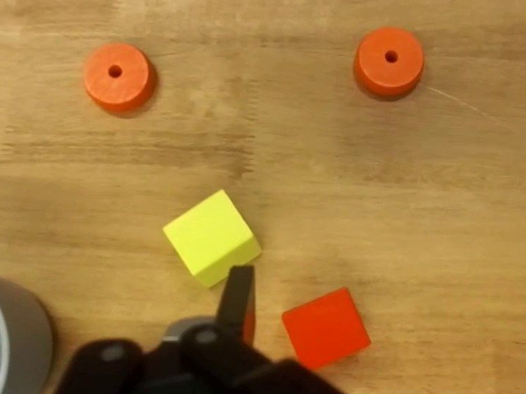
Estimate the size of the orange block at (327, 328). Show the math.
Real span ≈ 3.2 cm
Edge pixels: (293, 343), (359, 315)
Apparent span = √((359 - 293)² + (343 - 315)²) = 72 px
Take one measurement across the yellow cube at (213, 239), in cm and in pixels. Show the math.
Real span ≈ 3.4 cm
Edge pixels: (182, 260), (242, 220)
Apparent span = √((242 - 182)² + (260 - 220)²) = 72 px
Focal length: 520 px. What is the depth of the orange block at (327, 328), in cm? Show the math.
Depth = focal length · real span / apparent span = 520 · 3.2 / 72 = 23.1 cm
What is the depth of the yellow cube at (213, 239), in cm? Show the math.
Depth = focal length · real span / apparent span = 520 · 3.4 / 72 = 24.6 cm
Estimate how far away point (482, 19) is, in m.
0.29
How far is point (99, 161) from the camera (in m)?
0.28
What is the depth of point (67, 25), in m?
0.29
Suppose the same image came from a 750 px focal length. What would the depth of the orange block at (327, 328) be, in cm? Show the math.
Depth = focal length · real span / apparent span = 750 · 3.2 / 72 = 33.3 cm
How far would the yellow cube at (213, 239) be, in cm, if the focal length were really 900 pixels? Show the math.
Depth = focal length · real span / apparent span = 900 · 3.4 / 72 = 42.5 cm
